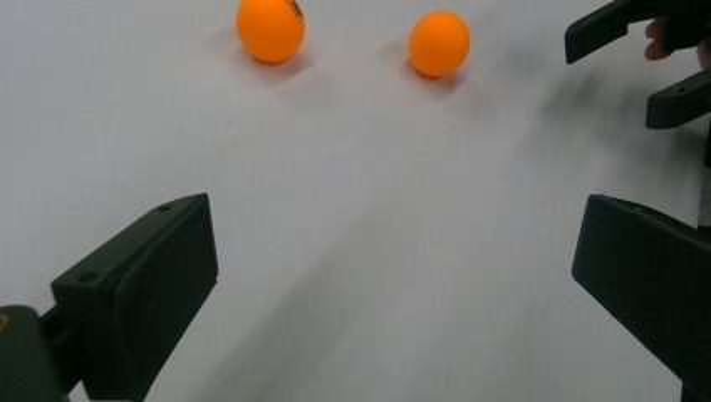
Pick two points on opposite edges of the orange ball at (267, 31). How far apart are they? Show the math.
True size: about 3.8 cm
Edges: (237, 31), (304, 31)
Size in the image = 304 - 237 = 67 px
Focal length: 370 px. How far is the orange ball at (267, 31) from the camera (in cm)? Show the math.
Depth = focal length * true size / size in the image = 370 * 3.8 / 67 = 21.0 cm
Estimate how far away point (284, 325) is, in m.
0.145
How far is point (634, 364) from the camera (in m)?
0.166
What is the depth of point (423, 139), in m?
0.217
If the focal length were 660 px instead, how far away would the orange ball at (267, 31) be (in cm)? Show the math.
Depth = focal length * true size / size in the image = 660 * 3.8 / 67 = 37.4 cm
